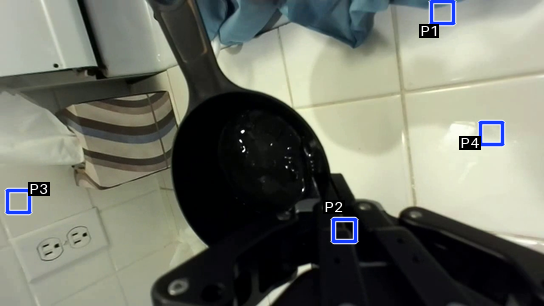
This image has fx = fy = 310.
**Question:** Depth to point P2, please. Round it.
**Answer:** 10cm.

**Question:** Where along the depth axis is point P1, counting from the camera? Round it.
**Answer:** 21cm.

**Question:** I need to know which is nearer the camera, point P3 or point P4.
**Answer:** Point P4.

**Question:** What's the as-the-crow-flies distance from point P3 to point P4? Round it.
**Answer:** 56cm.

